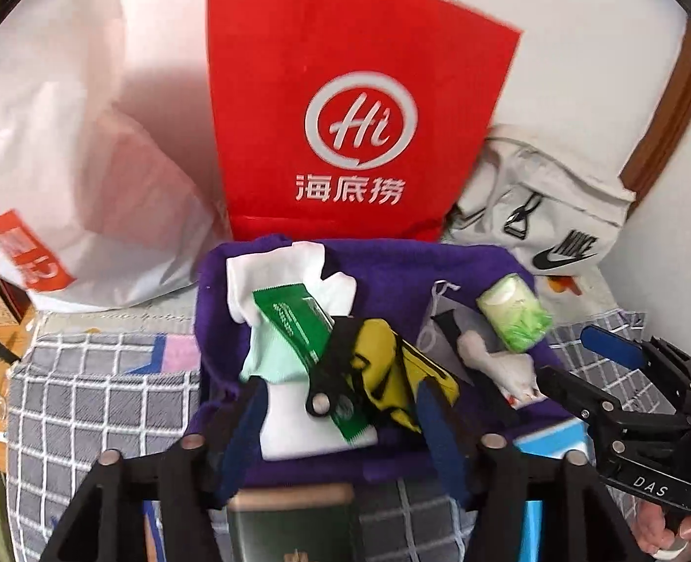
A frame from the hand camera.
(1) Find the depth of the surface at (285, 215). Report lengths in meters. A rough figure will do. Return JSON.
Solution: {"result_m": 0.28}
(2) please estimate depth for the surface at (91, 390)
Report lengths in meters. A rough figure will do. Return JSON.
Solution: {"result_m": 0.19}
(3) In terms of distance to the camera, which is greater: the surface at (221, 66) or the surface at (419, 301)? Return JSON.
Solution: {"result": "surface at (419, 301)"}
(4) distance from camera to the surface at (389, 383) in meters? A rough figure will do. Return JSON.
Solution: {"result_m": 0.20}
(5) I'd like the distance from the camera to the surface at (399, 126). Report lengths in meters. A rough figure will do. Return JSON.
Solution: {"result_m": 0.21}
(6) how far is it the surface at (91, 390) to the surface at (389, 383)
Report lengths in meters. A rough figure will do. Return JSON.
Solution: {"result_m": 0.27}
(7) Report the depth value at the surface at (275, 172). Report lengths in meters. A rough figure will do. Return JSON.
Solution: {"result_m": 0.24}
